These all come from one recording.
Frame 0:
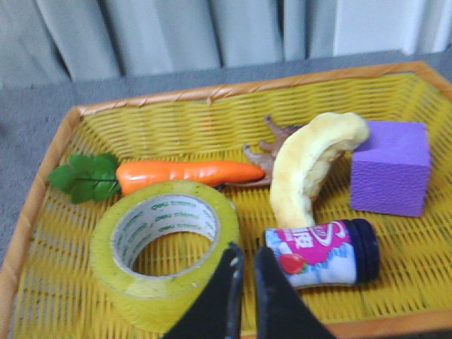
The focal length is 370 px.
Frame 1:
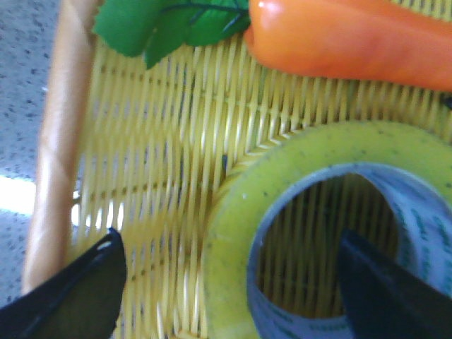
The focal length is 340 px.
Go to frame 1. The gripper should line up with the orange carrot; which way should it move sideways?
right

